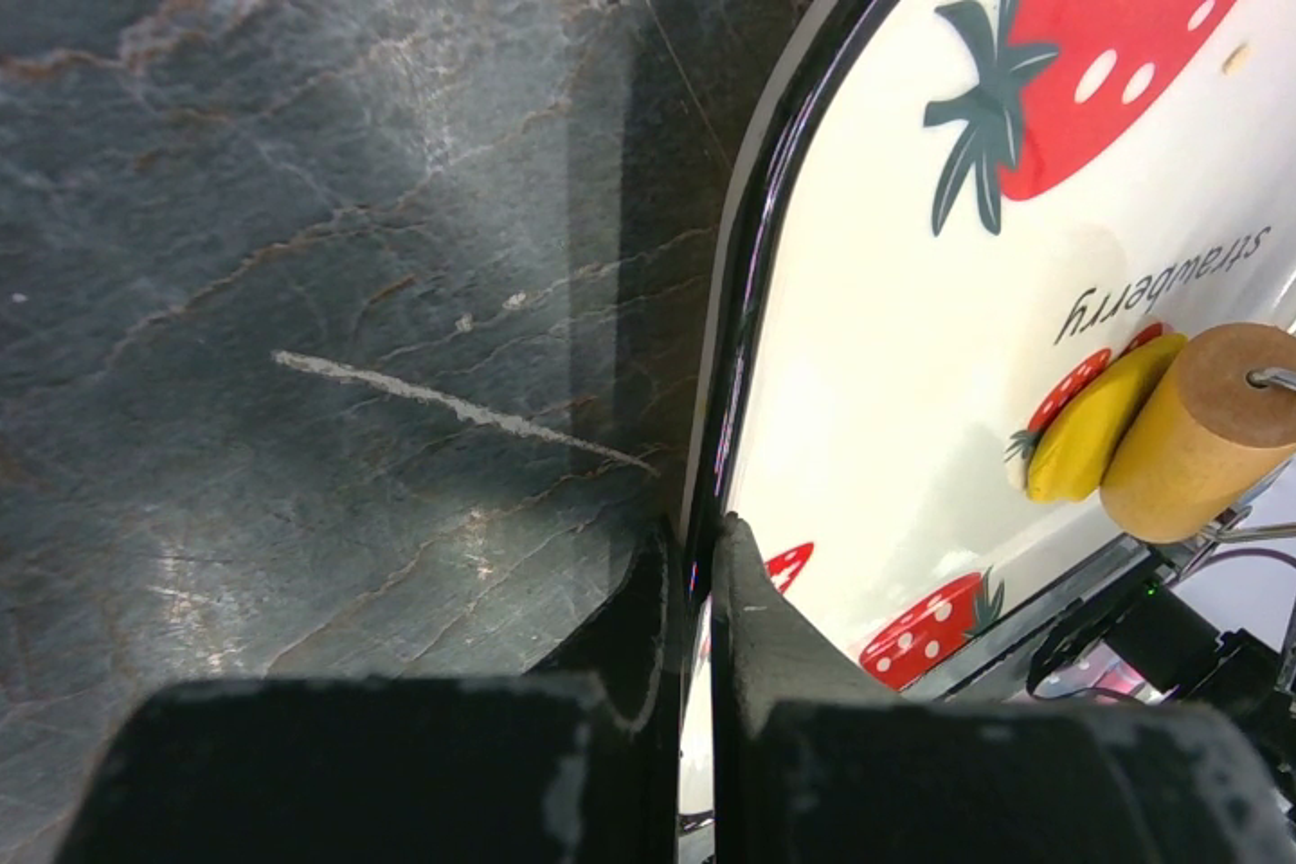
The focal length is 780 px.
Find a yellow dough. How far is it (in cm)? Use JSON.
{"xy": [1077, 445], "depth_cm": 25.0}
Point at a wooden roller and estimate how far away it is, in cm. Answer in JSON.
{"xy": [1221, 427], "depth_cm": 22.5}
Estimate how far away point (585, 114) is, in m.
0.09
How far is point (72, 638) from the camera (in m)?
0.09
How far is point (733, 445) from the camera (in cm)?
12.8
